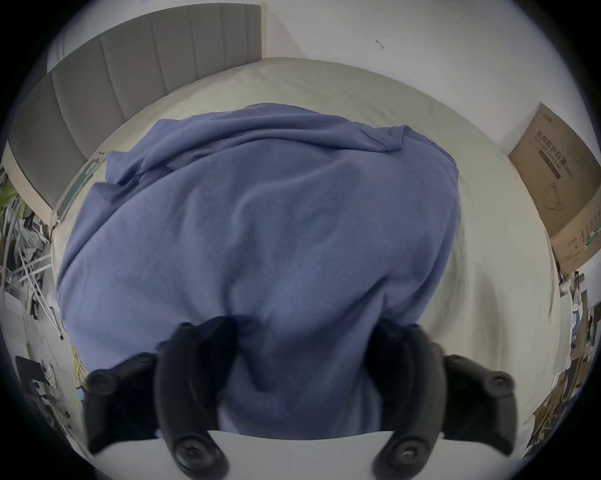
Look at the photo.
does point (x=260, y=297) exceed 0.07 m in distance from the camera Yes
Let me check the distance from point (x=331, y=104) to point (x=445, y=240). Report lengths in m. 0.260
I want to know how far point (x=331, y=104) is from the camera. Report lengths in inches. 9.1
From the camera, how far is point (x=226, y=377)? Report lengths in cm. 9.9
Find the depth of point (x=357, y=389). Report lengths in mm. 106
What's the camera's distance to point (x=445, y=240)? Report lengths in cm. 16.0
